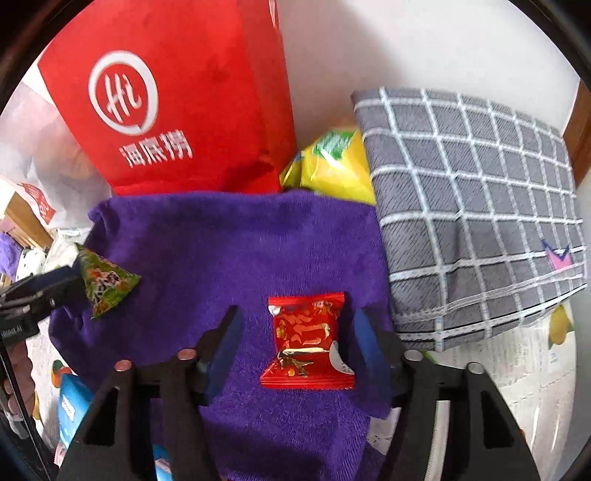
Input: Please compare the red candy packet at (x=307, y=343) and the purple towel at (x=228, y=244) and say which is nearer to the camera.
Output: The red candy packet
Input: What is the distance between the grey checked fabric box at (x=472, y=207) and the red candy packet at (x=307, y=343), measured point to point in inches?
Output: ~6.6 inches
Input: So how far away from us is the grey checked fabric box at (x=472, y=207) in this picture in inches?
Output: ~5.8 inches
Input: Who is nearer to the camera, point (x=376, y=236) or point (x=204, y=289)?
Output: Point (x=376, y=236)
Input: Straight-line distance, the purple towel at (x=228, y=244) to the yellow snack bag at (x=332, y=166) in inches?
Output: ~4.5 inches
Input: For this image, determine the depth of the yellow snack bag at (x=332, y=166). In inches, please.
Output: ~7.2 inches
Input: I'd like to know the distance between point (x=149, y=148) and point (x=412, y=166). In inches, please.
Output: ~8.9 inches
